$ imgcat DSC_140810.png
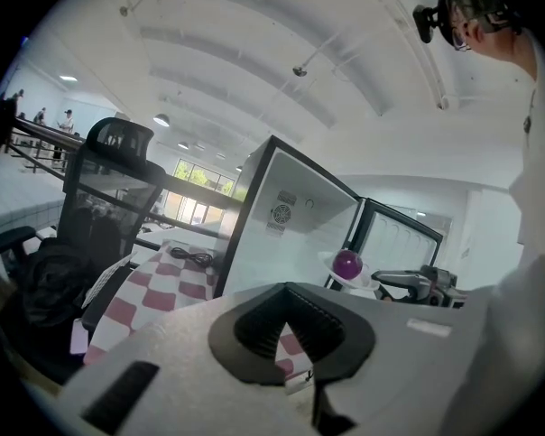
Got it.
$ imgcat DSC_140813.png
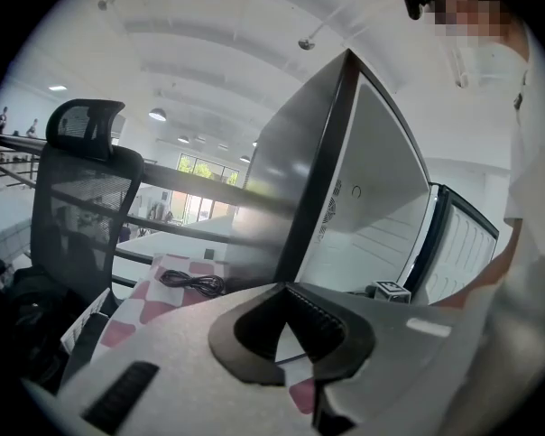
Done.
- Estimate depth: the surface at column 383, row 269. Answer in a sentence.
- The distance from the camera to the surface at column 383, row 269 is 0.32 meters.
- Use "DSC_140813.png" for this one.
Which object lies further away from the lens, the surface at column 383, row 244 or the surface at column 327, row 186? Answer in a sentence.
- Comparing the surface at column 327, row 186 and the surface at column 383, row 244, the more distant object is the surface at column 383, row 244.
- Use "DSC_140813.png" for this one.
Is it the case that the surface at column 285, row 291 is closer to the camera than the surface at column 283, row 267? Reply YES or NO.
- YES.
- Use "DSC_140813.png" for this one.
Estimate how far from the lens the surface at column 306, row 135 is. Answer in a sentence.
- The estimated depth of the surface at column 306, row 135 from the camera is 0.13 meters.
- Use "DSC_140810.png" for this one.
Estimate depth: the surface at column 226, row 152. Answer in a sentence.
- The estimated depth of the surface at column 226, row 152 from the camera is 5.21 meters.
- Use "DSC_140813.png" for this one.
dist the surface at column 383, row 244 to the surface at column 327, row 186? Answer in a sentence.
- Between the surface at column 383, row 244 and the surface at column 327, row 186, the distance is 0.39 meters.
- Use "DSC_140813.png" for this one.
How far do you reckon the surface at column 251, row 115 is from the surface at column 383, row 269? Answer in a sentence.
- In the real scene, the surface at column 251, row 115 and the surface at column 383, row 269 are separated by 4.61 meters, point to point.
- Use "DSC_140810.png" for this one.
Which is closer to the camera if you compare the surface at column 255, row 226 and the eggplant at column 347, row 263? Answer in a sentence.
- Looking at the surface at column 255, row 226 and the eggplant at column 347, row 263, what sits nearer the lens is the eggplant at column 347, row 263.
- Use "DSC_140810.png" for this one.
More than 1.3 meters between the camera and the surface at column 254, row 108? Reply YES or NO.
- YES.
